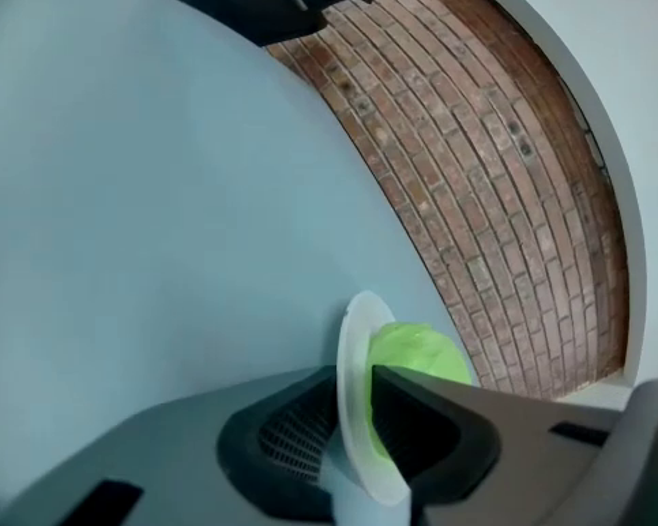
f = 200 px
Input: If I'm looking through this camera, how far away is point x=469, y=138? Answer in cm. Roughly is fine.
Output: The camera is 43 cm from point x=469, y=138.
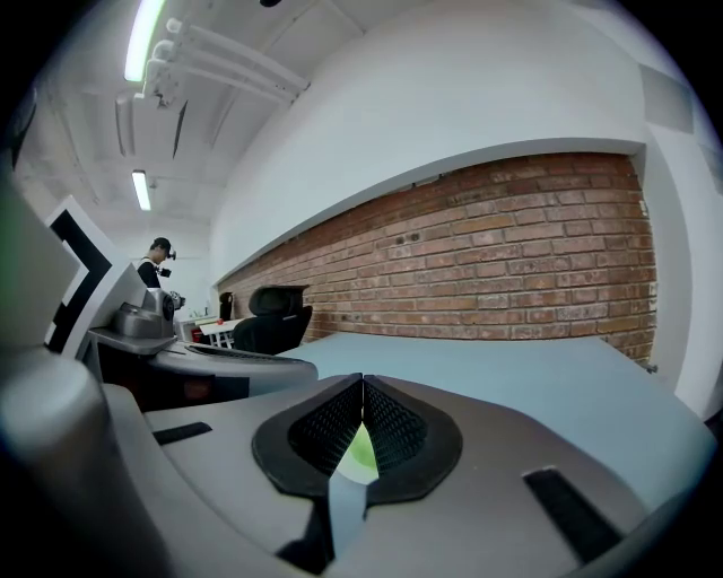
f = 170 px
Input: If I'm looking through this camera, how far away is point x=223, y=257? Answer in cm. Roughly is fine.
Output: The camera is 212 cm from point x=223, y=257.
